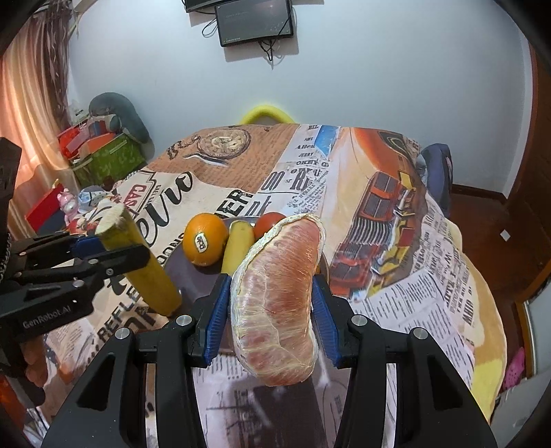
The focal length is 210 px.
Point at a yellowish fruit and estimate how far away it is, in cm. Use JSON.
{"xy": [205, 234], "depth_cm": 22.2}
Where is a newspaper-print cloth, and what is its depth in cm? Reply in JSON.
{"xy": [393, 257], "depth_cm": 22.6}
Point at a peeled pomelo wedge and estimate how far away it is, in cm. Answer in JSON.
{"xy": [274, 339], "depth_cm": 9.0}
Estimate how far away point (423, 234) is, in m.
0.248
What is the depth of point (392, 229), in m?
0.262
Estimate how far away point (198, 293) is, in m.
0.225
